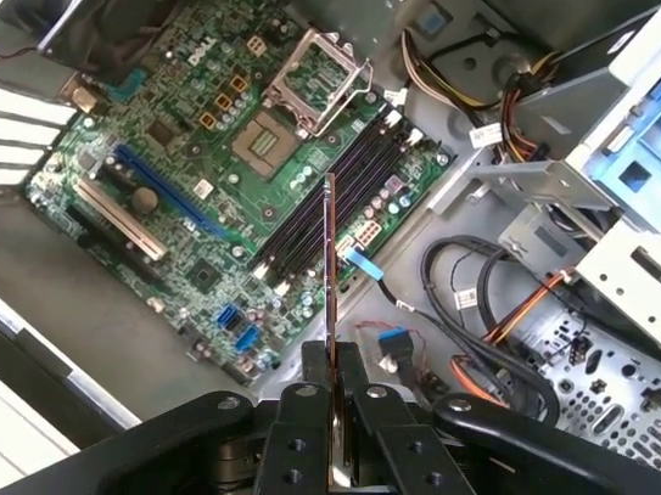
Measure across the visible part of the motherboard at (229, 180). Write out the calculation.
Physical size ≈ 24.9 cm
Endpoints: (133, 291), (347, 46)
Size in the image = √((347 - 133)² + (291 - 46)²) = 325 px
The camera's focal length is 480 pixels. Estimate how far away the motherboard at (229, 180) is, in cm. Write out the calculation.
Distance = focal length × physical size / size in the image = 480 × 24.9 / 325 = 36.8 cm
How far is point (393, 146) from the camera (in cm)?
36.1
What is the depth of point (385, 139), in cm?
36.2
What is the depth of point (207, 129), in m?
0.373
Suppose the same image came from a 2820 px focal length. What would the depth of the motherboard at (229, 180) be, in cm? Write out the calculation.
Distance = focal length × physical size / size in the image = 2820 × 24.9 / 325 = 216.1 cm
